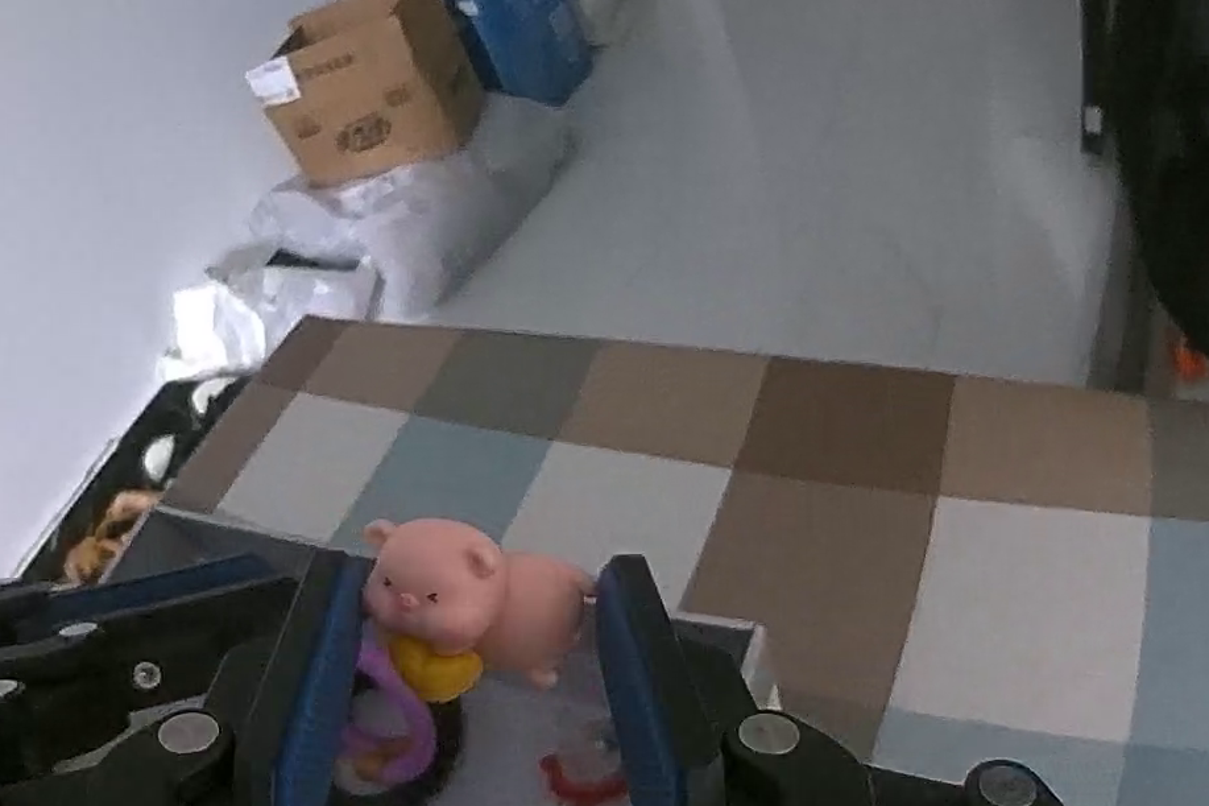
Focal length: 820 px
How much is the width of the box near <368, 89> in centimetres? Leave out the unit. -> 28.8
What length does the pink figure charm have in centimetres? Leave out the unit. -> 3.2
Which one's further back, the box near <368, 89> or the pink figure charm? -> box
